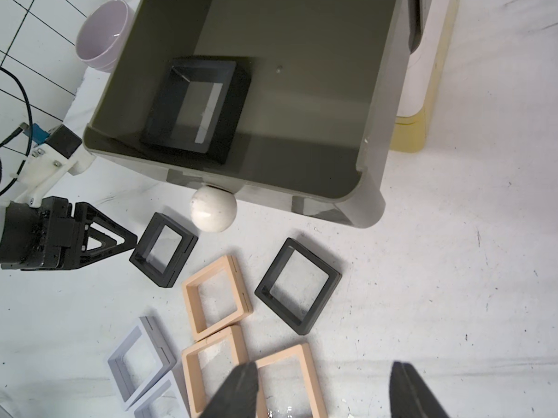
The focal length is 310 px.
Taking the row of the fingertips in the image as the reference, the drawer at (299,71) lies above it.
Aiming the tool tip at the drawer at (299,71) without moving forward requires 2.0cm left and 6.8cm up.
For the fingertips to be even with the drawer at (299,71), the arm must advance 18.0cm.
